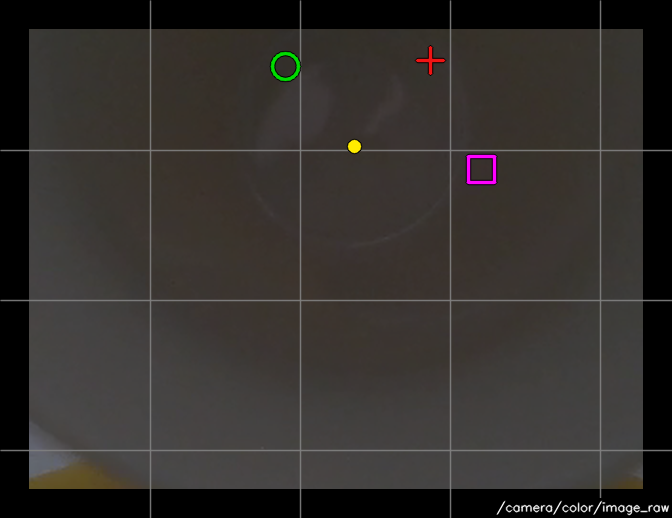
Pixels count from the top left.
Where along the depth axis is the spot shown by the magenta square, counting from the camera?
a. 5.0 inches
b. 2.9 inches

a

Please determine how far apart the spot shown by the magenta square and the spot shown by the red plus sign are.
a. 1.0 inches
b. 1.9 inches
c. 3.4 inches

a

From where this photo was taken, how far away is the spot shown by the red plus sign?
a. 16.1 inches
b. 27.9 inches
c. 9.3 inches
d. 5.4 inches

d

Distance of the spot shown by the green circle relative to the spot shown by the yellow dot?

0.8 inches

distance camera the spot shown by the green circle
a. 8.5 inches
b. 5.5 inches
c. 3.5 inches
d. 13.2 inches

b

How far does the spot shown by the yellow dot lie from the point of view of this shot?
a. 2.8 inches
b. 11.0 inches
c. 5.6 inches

c

